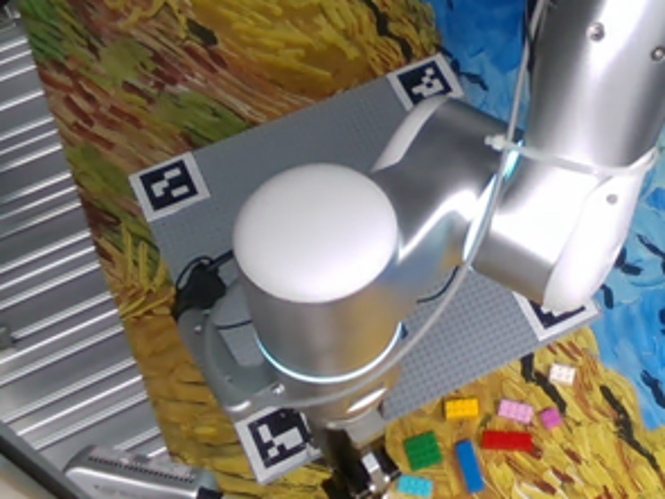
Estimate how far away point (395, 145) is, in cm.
65.2
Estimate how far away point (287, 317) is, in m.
0.610
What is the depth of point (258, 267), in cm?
57.1
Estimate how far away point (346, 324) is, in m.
0.623
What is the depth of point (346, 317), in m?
0.617
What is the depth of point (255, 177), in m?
0.581
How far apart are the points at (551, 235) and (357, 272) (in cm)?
13.0
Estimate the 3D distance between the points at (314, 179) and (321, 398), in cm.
19.5
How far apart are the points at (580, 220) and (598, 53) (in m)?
0.105
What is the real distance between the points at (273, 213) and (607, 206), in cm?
20.3
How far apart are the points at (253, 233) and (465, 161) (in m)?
0.150
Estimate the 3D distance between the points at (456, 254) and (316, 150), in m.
0.126
